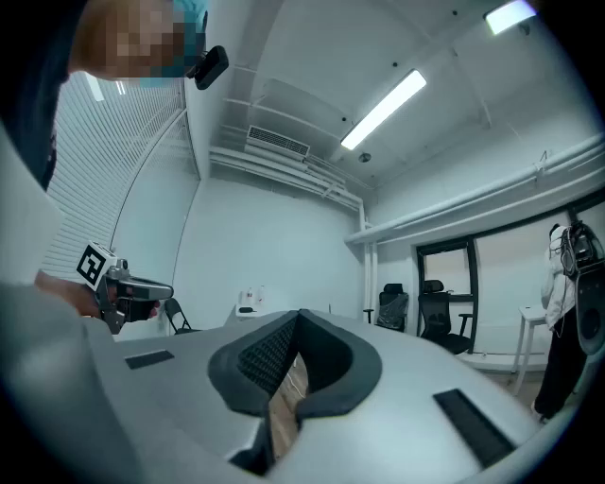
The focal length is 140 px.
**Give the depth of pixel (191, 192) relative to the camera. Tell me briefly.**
Roughly 5.3 ft.

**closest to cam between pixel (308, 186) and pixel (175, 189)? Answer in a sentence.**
Pretty sure it's pixel (175, 189).

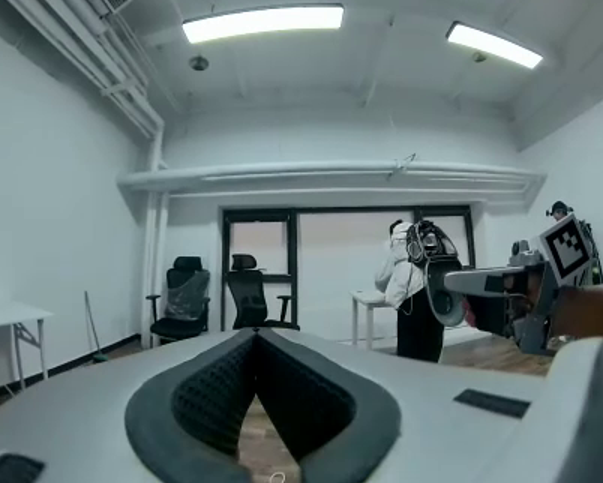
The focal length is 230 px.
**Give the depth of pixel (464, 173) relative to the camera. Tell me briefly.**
Roughly 8.3 ft.

